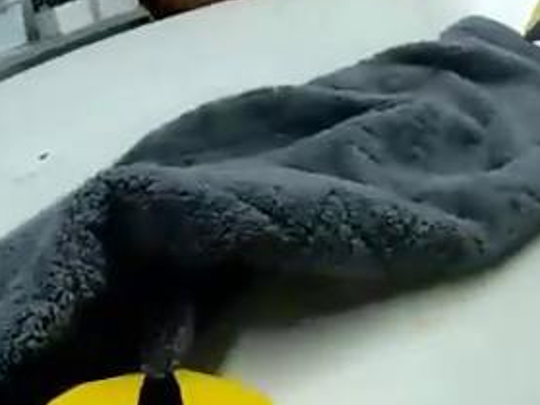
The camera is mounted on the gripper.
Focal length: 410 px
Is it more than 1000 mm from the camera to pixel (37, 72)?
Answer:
no
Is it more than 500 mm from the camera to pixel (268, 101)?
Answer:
no
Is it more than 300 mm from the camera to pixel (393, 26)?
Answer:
yes
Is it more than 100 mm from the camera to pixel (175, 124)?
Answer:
yes
